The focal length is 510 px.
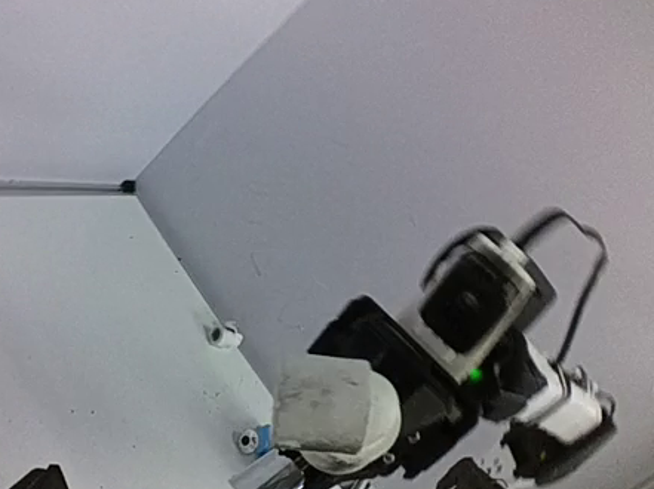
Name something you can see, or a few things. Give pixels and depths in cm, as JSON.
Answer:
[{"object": "elbow", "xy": [334, 408], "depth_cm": 15.6}]

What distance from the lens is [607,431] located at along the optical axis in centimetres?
47.0

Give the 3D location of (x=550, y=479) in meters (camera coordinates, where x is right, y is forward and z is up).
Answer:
(0.257, 0.488, -0.258)

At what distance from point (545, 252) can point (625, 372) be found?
245mm

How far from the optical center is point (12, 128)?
614 mm

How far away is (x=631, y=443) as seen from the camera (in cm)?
71.2

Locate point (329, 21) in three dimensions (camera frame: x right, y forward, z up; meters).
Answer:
(0.013, 0.837, 0.394)

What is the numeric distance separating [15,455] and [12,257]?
29.2cm

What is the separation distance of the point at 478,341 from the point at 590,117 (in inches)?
24.98

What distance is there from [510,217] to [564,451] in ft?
1.278

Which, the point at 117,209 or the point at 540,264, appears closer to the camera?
the point at 540,264

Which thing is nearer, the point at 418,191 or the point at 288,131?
the point at 418,191

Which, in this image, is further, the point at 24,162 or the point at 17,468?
the point at 24,162

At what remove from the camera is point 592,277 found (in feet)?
2.385

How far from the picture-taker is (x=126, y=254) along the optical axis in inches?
31.99

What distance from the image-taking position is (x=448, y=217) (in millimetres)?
799

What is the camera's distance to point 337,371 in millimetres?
162

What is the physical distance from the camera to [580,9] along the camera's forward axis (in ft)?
2.294
